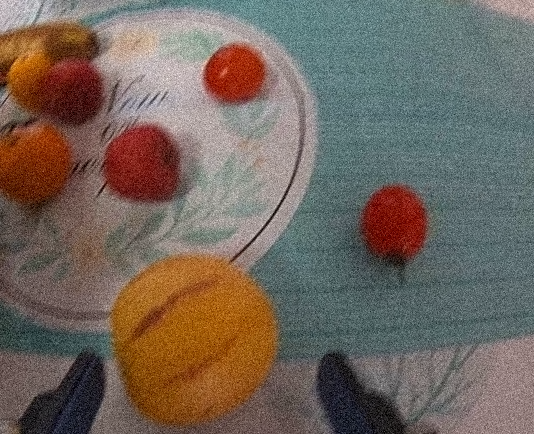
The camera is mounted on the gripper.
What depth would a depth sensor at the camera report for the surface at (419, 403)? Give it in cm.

12.4cm

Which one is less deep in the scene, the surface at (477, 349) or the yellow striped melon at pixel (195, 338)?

the yellow striped melon at pixel (195, 338)

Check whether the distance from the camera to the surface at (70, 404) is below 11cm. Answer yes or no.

yes

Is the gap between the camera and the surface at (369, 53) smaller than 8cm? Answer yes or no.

no

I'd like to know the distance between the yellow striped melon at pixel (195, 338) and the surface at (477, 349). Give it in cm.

11.9cm

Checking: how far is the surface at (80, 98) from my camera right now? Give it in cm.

16.1cm

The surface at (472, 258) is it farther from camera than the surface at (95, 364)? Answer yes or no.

yes

